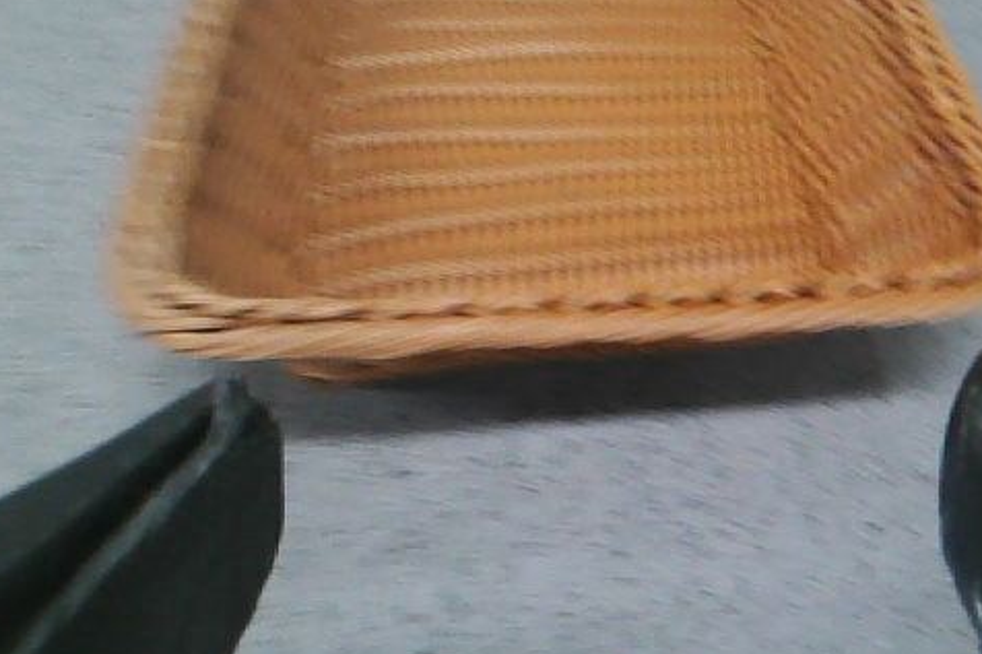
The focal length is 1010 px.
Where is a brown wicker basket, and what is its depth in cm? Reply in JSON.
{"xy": [547, 69], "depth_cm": 39.3}
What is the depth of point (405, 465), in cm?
28.9
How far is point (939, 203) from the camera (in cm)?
30.5
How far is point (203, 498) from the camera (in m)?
0.084
